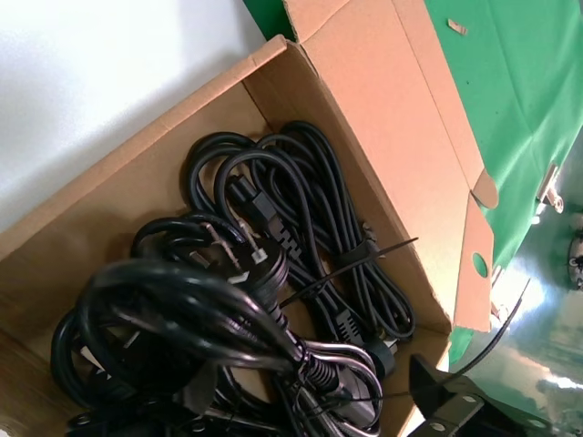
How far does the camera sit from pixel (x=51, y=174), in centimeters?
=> About 16.5 centimeters from the camera.
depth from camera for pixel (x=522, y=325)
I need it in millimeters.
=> 2381 millimeters, roughly.
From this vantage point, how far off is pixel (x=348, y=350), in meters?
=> Estimated at 0.209 meters.
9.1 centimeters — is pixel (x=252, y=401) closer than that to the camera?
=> no
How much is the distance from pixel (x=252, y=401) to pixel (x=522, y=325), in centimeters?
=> Looks like 274.3 centimeters.
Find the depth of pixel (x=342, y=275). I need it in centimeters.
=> 25.3 centimeters from the camera.
